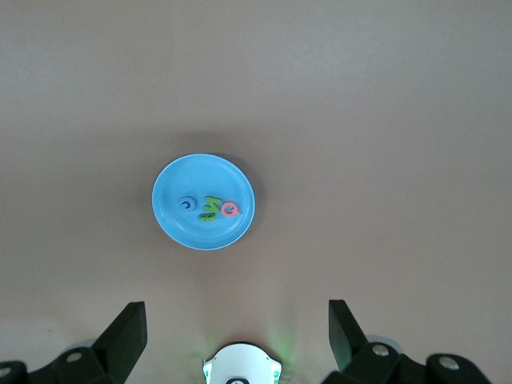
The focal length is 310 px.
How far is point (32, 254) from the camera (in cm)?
67.2
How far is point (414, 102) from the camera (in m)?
0.551
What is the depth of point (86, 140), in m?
0.588
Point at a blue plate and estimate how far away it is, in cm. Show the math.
Location: (203, 196)
Endpoints: (167, 166), (239, 237)
Size in pixels = sqrt((239 - 167)**2 + (237 - 166)**2) = 101 px
Real size ~ 19.7 cm
Distance = focal length * real size / size in pixels = 310 * 19.7 / 101 = 60.5 cm
